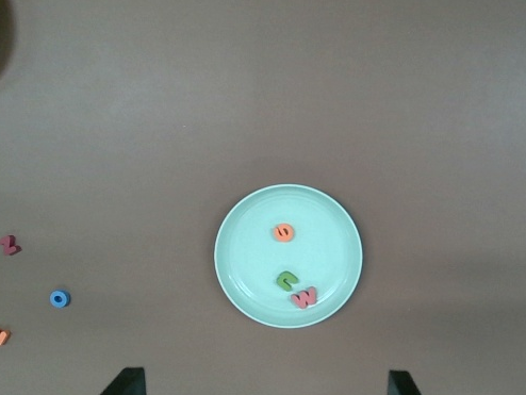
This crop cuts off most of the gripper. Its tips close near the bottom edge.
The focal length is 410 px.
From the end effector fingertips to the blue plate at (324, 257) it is 41.0 cm.
